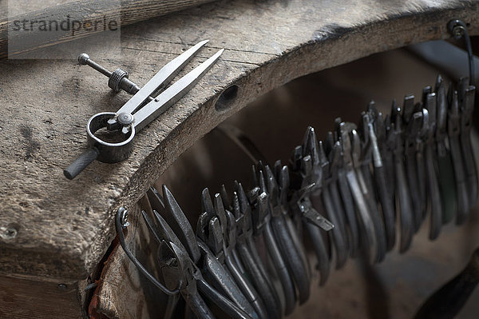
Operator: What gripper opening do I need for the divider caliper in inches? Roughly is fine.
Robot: 2 inches
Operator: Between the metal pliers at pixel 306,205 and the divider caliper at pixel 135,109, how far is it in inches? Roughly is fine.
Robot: 6 inches
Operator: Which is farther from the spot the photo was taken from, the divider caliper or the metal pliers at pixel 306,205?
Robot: the metal pliers
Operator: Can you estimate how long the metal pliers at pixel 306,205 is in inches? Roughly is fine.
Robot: 4 inches
